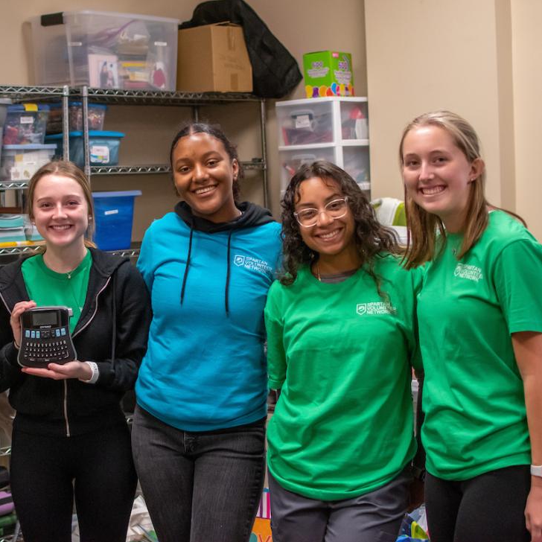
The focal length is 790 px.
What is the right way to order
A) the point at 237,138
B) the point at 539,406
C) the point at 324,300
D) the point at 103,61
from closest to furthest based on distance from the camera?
the point at 539,406 < the point at 324,300 < the point at 103,61 < the point at 237,138

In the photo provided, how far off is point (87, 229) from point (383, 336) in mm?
987

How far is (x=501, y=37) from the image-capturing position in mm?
3363

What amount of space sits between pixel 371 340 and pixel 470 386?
24cm

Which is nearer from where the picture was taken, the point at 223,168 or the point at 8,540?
the point at 223,168

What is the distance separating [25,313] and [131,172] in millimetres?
2080

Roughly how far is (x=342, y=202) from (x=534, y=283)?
0.49 metres

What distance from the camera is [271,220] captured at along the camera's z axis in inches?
79.7

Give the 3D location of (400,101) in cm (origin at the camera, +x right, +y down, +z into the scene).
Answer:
(61, -80, 372)

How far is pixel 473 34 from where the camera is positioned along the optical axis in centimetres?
340

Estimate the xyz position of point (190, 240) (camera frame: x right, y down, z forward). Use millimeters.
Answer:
(-196, -74, 1940)

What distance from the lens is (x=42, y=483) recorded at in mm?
1887

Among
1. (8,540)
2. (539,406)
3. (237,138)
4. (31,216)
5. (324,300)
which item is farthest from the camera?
(237,138)

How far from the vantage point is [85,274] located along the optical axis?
1.99 meters

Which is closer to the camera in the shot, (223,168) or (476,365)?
(476,365)

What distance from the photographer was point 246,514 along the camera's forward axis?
183 centimetres

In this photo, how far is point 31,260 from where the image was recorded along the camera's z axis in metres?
1.99

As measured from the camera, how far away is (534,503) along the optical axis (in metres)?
1.41

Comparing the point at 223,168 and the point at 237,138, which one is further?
the point at 237,138

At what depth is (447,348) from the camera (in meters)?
1.50

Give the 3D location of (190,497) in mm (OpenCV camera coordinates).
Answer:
(-188, 529, 1845)

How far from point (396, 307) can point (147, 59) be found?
103 inches

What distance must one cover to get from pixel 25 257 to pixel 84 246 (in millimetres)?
158
